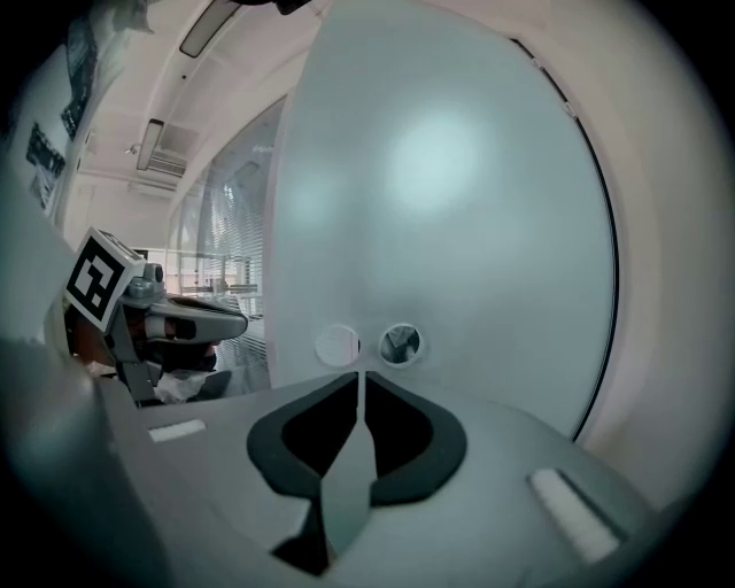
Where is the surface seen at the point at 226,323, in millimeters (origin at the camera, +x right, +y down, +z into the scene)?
(-145, 34, 149)

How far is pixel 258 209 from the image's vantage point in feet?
2.419

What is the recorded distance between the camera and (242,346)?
853 millimetres

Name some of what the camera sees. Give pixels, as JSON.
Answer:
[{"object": "door panel", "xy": [459, 207]}]

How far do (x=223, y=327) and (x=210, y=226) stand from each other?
1440 millimetres

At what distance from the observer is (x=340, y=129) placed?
0.528 meters

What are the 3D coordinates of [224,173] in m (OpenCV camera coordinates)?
(-1.070, -0.869, 0.932)

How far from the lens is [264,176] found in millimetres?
718

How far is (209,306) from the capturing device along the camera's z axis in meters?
0.150

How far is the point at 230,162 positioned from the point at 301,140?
81.6 cm

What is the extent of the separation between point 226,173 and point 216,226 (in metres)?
0.405

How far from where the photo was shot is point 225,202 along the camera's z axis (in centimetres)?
89.9

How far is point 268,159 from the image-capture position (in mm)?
710

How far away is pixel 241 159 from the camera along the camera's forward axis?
830 millimetres
